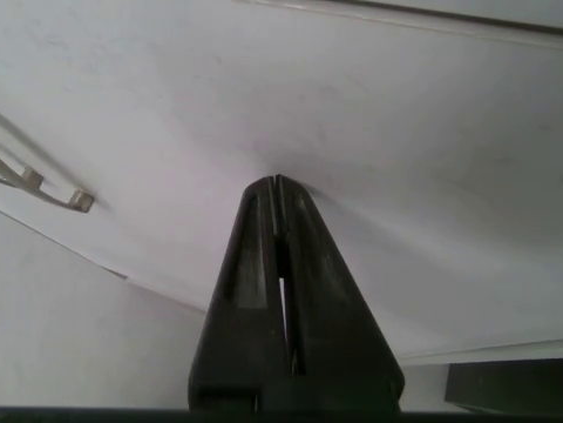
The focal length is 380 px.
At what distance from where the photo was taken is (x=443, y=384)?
77.2cm

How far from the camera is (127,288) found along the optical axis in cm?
91.9

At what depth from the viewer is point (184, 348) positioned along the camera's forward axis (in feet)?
2.751

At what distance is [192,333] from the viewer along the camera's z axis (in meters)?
0.841

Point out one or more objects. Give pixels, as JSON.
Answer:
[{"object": "door panel", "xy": [426, 129]}]
